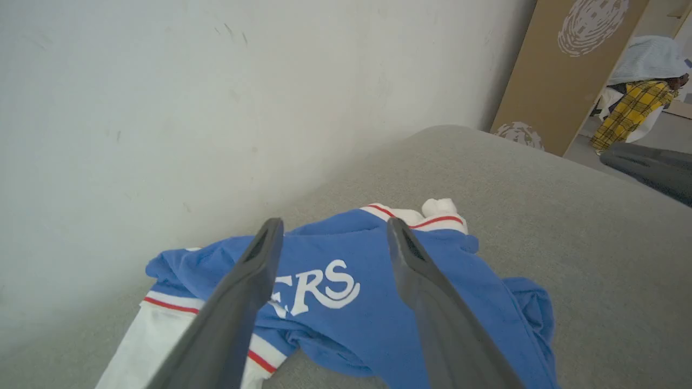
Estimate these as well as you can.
which is deeper the tan board at 563,69 or pixel 593,248 The tan board at 563,69.
In the actual world, the tan board at 563,69 is how far from the yellow plaid cloth at 632,110? (Unit: centimeters) Roughly is fine. Around 60 centimetres.
How far does the yellow plaid cloth at 632,110 lie from the point of view of this shot? (Unit: centimeters) Roughly is fine. Around 100 centimetres.
For this image, determine the depth of pixel 77,147. (Unit: centimeters) Roughly is fine. Around 27 centimetres.
Check which of pixel 436,71 and pixel 356,31 is farther from the camera. Pixel 436,71.
What is the direct line distance between pixel 77,147 and pixel 436,71? (Unit: centimeters) Roughly is fine. Around 68 centimetres.
How far from the camera would you say pixel 638,125 is? (Unit: centimeters) Roughly is fine. Around 101 centimetres.
How far does pixel 638,125 sit from pixel 356,31? (Unit: centimeters) Roughly is fine. Around 132 centimetres.
